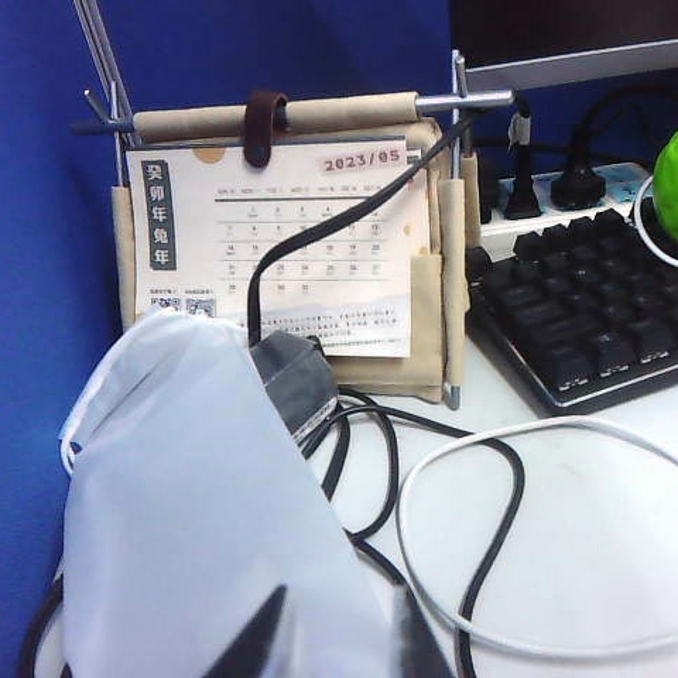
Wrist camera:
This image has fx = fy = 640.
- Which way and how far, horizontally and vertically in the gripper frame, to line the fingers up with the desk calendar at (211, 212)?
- Left 10.0 centimeters and down 3.0 centimeters
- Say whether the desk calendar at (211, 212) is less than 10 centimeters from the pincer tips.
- Nope
